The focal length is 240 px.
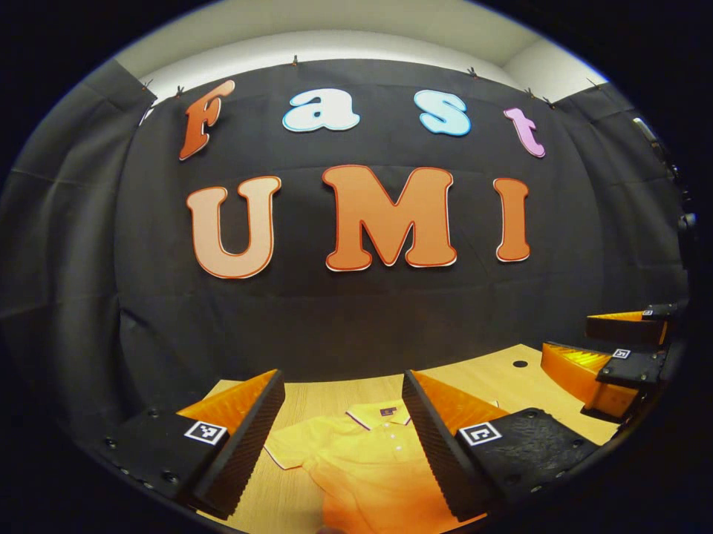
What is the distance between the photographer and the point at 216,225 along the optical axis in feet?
2.000

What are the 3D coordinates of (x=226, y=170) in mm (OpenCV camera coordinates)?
(-391, -339, 593)

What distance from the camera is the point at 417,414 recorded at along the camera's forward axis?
109mm

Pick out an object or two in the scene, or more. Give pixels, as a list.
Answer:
- shirt (373, 464)

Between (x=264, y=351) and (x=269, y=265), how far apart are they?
0.316 metres

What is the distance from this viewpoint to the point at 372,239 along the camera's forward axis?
2.175 ft

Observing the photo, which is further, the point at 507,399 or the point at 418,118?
the point at 418,118

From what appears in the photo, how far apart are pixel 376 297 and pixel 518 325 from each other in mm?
616

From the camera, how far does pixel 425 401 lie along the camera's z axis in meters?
0.105

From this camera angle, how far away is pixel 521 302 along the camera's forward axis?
0.745 m

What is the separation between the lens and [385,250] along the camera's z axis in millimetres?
669

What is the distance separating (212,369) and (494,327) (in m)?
1.025

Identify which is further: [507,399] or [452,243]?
[452,243]

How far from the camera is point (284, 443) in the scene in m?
0.366

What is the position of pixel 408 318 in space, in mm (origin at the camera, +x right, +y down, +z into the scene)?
(161, 181, 709)

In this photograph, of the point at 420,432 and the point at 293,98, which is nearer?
the point at 420,432

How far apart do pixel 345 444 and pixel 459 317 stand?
1.827 feet

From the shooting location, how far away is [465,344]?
2.416ft
